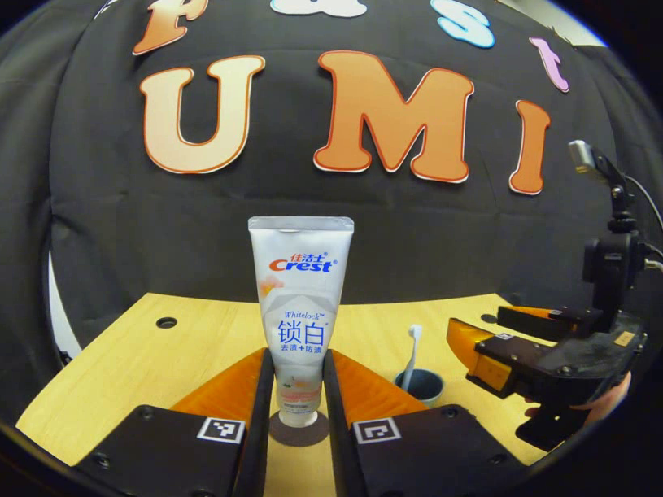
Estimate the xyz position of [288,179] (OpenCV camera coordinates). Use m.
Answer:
(-0.091, -0.169, 0.536)

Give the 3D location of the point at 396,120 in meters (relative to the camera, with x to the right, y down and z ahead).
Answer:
(0.151, -0.310, 0.492)

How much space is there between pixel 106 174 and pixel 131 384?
1.858ft

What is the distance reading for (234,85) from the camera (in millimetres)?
428

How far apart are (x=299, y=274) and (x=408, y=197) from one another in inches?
20.78

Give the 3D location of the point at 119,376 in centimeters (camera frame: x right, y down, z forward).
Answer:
(-38.8, 28.8, 31.0)

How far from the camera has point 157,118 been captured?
1.407ft

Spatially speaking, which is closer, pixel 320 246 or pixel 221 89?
pixel 320 246

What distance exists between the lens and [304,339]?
0.398 ft

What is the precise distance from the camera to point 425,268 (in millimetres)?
658

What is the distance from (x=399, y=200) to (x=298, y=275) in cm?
52.0

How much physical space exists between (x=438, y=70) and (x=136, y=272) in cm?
99.1

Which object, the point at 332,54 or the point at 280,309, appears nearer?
the point at 280,309

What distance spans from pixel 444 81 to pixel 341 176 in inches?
15.08

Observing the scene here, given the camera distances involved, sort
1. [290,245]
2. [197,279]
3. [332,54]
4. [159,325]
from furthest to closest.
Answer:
[197,279]
[159,325]
[332,54]
[290,245]

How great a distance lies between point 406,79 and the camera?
45.3 centimetres

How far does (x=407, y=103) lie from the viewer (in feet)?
1.559

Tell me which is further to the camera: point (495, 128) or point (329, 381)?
point (495, 128)

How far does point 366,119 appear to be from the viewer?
1.598 feet

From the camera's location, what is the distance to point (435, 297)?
0.710m

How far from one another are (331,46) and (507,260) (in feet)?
2.692

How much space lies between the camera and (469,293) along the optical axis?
28.34 inches

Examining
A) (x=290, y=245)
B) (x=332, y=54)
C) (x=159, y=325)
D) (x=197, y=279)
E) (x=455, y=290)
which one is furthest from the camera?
(x=455, y=290)
